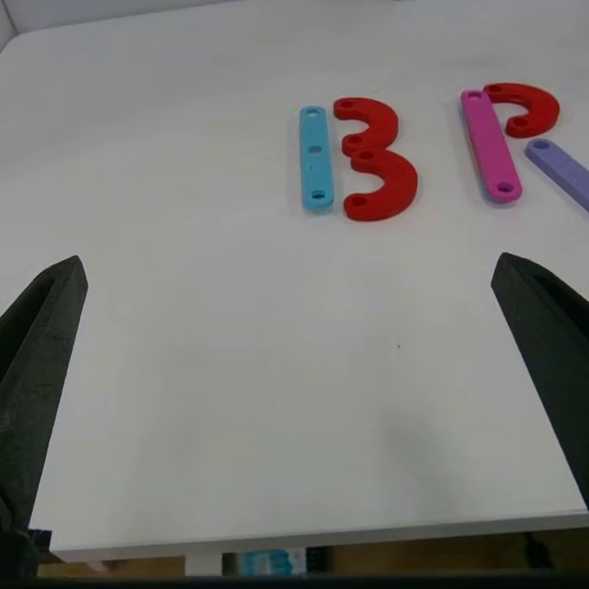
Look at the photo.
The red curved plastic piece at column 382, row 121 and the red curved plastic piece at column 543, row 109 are 4 inches apart.
